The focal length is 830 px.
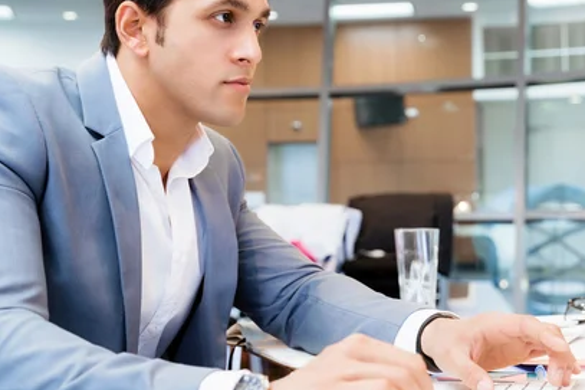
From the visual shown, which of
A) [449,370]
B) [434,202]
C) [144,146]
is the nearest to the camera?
[449,370]

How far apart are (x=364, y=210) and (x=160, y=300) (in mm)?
3030

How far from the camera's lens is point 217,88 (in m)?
1.24

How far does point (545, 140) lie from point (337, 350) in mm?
4280

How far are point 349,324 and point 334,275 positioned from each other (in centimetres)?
14

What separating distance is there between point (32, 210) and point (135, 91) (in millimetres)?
370

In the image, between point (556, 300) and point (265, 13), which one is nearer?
point (265, 13)

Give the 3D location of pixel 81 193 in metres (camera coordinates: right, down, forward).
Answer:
(-0.26, 0.00, 1.05)

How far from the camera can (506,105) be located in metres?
4.83

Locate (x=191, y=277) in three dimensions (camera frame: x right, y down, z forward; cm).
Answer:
(-15, 12, 124)

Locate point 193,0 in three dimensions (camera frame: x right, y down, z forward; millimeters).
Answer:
(-148, -291, 1242)

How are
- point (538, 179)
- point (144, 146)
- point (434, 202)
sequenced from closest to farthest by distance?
1. point (144, 146)
2. point (434, 202)
3. point (538, 179)

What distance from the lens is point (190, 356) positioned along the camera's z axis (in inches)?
49.4

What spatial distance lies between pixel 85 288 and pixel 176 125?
340 millimetres

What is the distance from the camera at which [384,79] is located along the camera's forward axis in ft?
16.8

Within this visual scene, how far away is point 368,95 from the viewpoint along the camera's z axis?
5128mm

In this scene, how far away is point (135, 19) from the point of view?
1287mm

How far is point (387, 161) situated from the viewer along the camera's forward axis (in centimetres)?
507

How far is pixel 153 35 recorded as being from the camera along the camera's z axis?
127 cm

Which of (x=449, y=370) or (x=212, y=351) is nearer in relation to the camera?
(x=449, y=370)

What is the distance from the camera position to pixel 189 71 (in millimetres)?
1246

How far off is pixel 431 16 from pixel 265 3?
155 inches

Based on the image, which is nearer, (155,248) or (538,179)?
(155,248)
